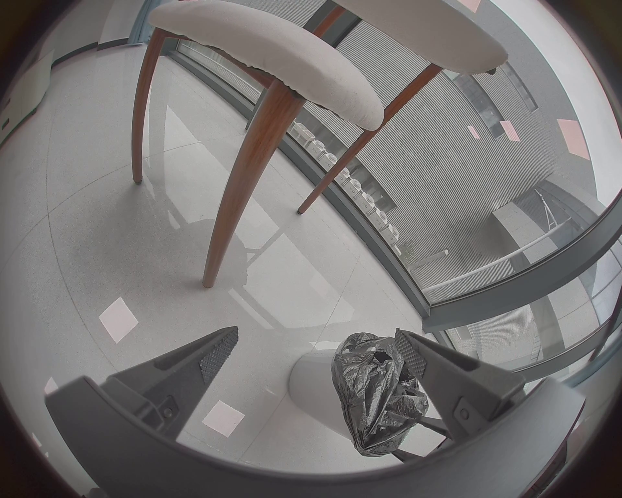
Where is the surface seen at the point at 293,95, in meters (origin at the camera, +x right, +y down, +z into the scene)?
(-0.010, -0.092, 0.079)

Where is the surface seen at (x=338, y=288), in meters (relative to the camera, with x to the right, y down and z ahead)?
(0.104, 0.141, 0.600)

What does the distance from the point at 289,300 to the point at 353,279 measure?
307 mm

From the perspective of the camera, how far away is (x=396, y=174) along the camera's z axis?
2.126 feet

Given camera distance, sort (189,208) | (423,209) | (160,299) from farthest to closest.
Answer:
1. (423,209)
2. (189,208)
3. (160,299)

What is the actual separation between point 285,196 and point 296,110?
0.562 metres

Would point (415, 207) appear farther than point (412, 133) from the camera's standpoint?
Yes

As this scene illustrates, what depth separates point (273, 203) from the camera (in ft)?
1.911

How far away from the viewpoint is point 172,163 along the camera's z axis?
401 millimetres

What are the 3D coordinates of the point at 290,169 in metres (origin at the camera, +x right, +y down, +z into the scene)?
(-0.088, -0.361, 0.721)

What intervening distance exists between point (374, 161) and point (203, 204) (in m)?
0.682

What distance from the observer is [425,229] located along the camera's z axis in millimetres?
708

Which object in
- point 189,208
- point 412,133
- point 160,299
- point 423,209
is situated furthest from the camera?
point 423,209

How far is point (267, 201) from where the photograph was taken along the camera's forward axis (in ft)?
1.869

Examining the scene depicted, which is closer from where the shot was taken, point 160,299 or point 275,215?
point 160,299

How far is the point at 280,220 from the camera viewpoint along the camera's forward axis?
570 millimetres

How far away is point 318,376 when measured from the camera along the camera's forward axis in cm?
29.1

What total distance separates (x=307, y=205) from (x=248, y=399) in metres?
0.594

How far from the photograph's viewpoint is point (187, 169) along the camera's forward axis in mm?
428

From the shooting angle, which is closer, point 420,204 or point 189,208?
point 189,208

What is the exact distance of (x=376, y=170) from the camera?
2.216ft

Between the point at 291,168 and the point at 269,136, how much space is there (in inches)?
27.35

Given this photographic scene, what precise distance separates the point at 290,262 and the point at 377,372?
38.2cm
